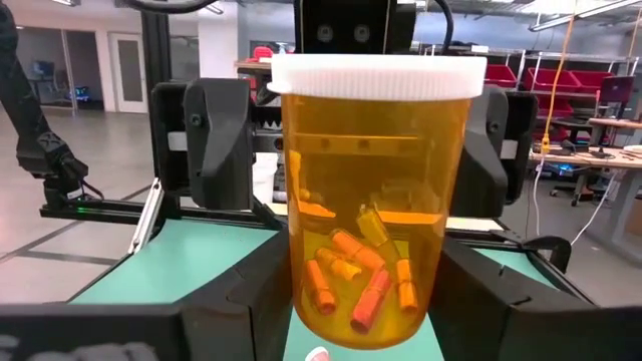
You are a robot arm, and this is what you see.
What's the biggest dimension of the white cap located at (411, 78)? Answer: about 4 centimetres
